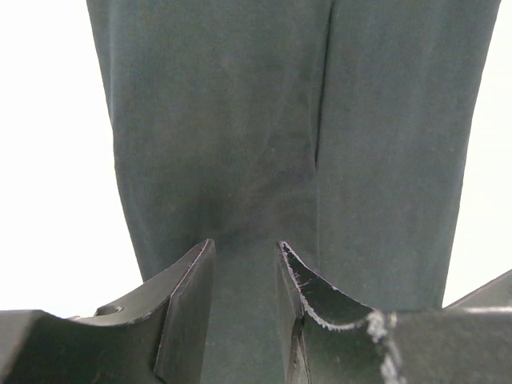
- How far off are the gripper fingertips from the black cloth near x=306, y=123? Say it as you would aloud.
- three inches
